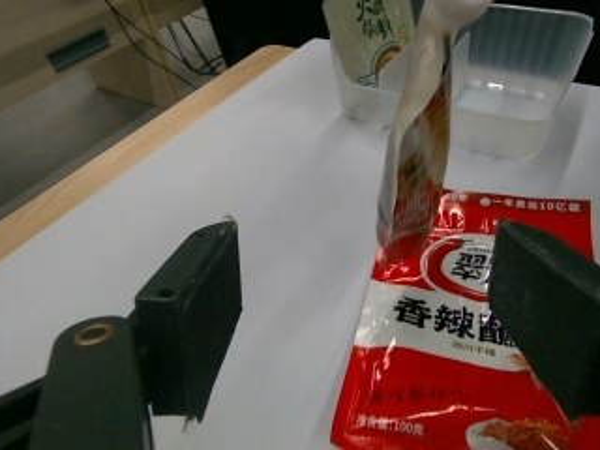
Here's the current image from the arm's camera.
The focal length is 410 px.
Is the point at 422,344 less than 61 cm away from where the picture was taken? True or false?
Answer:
true
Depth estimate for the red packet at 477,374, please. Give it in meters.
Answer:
0.234 m.
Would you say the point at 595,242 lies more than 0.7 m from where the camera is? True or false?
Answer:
false
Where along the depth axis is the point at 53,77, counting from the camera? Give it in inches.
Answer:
Roughly 51.8 in.
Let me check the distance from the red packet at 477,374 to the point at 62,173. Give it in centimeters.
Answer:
About 162.4 cm, straight-line.
